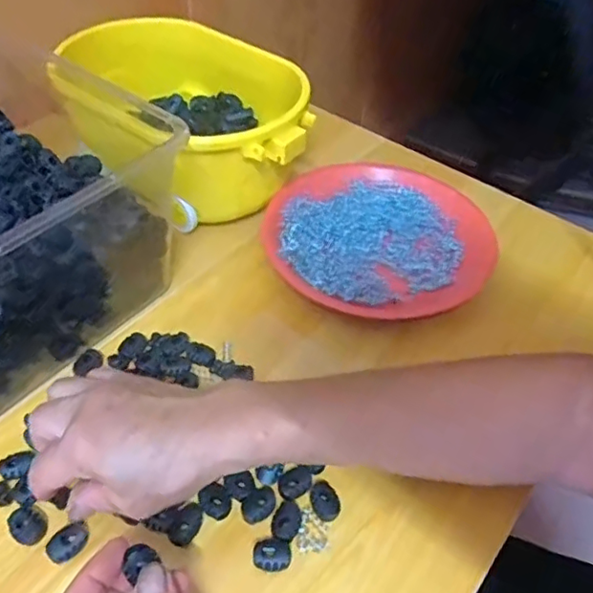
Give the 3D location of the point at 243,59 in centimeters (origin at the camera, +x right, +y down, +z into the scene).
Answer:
(-5.2, -23.1, 56.7)

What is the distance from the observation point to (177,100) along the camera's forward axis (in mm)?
582

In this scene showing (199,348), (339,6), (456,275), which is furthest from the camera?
(339,6)

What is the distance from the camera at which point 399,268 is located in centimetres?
49.3

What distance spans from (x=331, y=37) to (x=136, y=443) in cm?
103.6

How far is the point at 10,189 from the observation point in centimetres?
44.7

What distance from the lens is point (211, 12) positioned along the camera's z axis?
3.988ft

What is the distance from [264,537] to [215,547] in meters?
0.029

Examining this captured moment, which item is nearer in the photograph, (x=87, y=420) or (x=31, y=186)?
(x=87, y=420)

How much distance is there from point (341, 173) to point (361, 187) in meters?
0.027

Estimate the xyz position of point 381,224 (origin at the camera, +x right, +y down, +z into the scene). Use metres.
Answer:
(0.076, -0.065, 0.521)

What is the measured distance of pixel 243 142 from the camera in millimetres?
451

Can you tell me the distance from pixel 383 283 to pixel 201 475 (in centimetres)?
24.5

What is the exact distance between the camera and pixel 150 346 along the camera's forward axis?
432 mm

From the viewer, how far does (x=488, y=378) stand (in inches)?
12.98

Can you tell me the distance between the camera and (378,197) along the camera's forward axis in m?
0.540

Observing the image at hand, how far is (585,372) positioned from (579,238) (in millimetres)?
263

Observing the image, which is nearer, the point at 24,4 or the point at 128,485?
the point at 128,485

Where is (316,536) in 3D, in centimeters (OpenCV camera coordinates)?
(1.2, 14.2, 34.4)

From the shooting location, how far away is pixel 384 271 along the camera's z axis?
49.1cm

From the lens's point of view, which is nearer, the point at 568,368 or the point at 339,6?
the point at 568,368

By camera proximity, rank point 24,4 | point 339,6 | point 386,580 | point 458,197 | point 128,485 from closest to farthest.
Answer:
point 128,485 → point 386,580 → point 458,197 → point 24,4 → point 339,6

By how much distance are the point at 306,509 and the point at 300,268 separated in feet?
0.629
